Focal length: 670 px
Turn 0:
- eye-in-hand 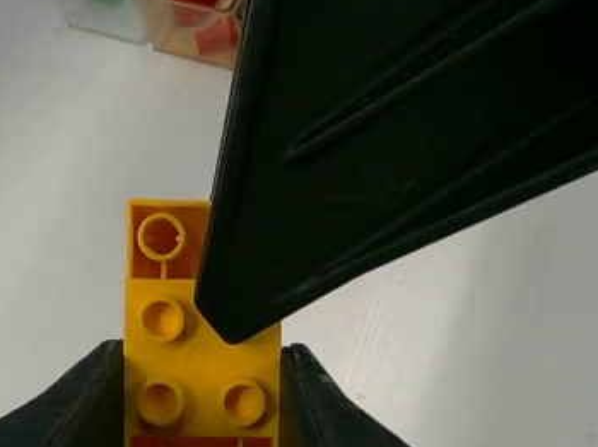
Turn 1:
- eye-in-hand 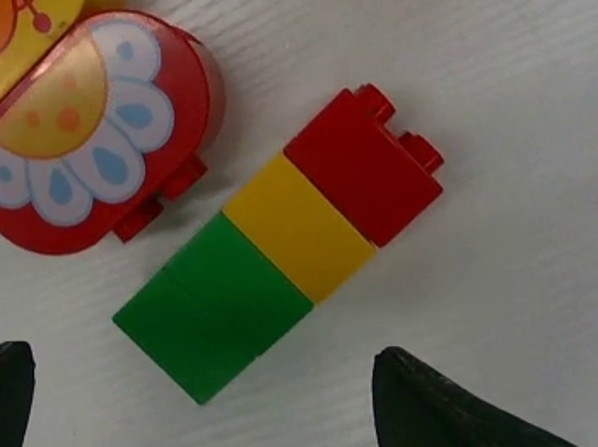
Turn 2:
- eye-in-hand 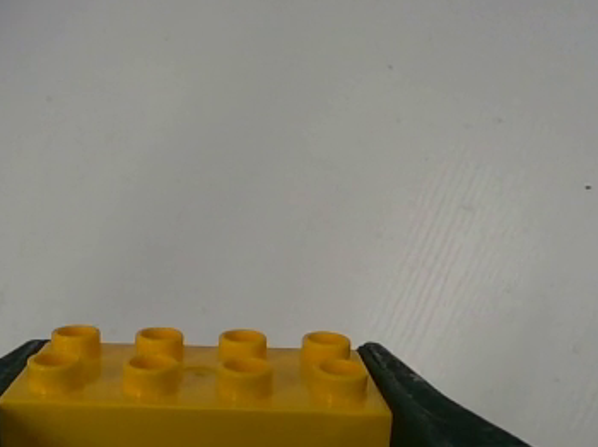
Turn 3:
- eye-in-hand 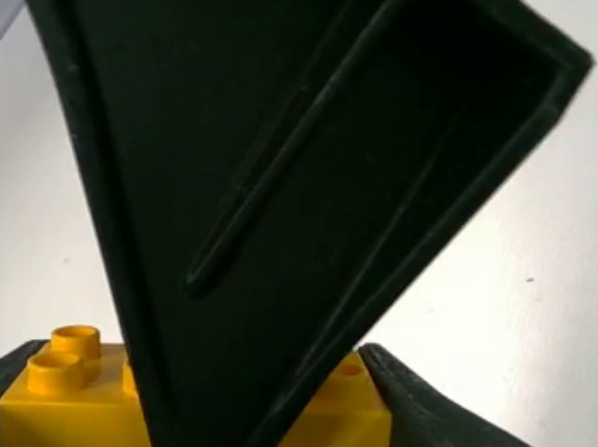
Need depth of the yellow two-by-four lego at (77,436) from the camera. That's 10.3 centimetres.
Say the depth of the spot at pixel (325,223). 8.8 centimetres or so.
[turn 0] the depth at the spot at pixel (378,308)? Roughly 43.5 centimetres.
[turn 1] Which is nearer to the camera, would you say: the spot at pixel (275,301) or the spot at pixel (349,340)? The spot at pixel (275,301) is closer.
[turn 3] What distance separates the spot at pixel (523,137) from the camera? 8.2 centimetres or so.
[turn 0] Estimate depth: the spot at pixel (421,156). Looks like 11.1 centimetres.
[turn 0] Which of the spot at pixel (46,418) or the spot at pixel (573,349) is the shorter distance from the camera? That would be the spot at pixel (46,418).
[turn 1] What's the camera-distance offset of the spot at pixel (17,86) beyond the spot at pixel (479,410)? 3.7 centimetres.
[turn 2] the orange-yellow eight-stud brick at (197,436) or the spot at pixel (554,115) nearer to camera The nearer one is the orange-yellow eight-stud brick at (197,436).
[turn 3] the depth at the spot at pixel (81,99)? 7.5 centimetres from the camera.
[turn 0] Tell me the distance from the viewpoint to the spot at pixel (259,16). Around 10.2 centimetres.
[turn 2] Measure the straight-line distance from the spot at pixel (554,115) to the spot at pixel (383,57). I'd say 9.8 centimetres.
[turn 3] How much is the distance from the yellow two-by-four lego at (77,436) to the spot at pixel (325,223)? Estimated: 5.4 centimetres.
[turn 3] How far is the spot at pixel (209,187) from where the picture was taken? It's roughly 8.4 centimetres from the lens.
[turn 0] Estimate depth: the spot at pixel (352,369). Close to 41.4 centimetres.
